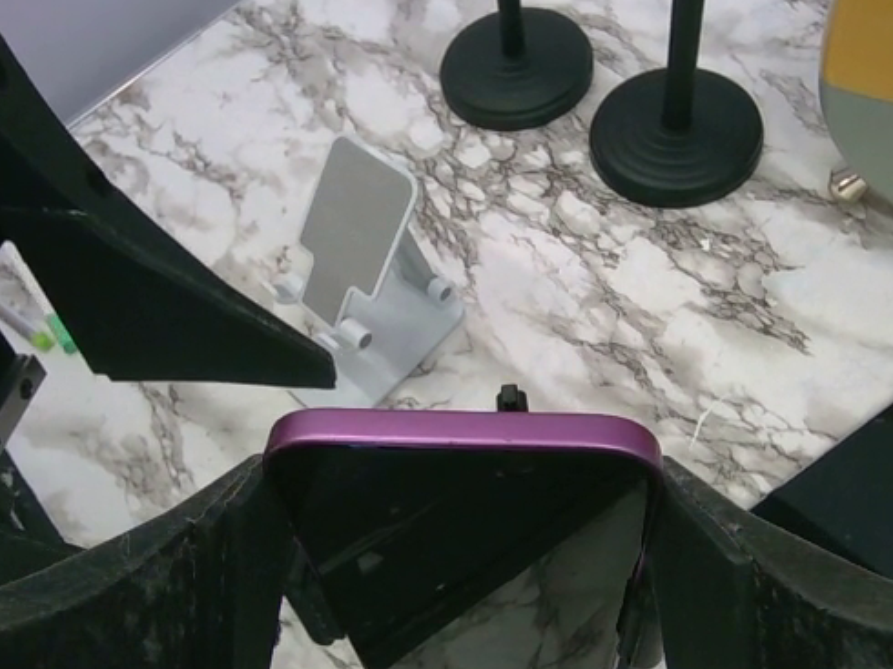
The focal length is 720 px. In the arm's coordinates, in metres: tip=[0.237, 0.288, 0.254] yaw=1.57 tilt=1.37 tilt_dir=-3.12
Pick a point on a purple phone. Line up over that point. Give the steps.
Purple phone: at (472, 542)
Spot straight below the gripper: (466, 474)
Offset right in the image ≈ 0.001 m
Offset up in the image ≈ -0.015 m
Image right, in the arm's axes = (cos(yaw), sin(yaw)) = (cos(1.57), sin(1.57)) = (0.001, 1.000)
Image up, in the arm's axes = (-sin(yaw), cos(yaw)) = (-1.000, 0.001)
Move = offset right × image right + offset up × image up = 0.001 × (0.001, 1.000) + (-0.015) × (-1.000, 0.001) = (0.015, 0.001) m
Goal = tip + move = (0.237, 0.288) + (0.015, 0.001) = (0.252, 0.289) m
Length of the move = √(0.015² + 0.001²) = 0.015 m
Already lined up (within 0.02 m)? 0.015 < 0.02, so yes
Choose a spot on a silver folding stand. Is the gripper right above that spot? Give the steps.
Silver folding stand: at (363, 267)
Spot straight below the gripper: (466, 474)
Offset right in the image ≈ -0.080 m
Offset up in the image ≈ 0.169 m
Image right, in the arm's axes = (cos(yaw), sin(yaw)) = (cos(1.57), sin(1.57)) = (0.001, 1.000)
Image up, in the arm's axes = (-sin(yaw), cos(yaw)) = (-1.000, 0.001)
Move = offset right × image right + offset up × image up = -0.080 × (0.001, 1.000) + 0.169 × (-1.000, 0.001) = (-0.169, -0.080) m
Goal = tip + move = (0.237, 0.288) + (-0.169, -0.080) = (0.068, 0.208) m
Length of the move = √((-0.169)² + (-0.080)²) = 0.187 m
Lined up (within 0.02 m)? 0.187 ≥ 0.02, so no
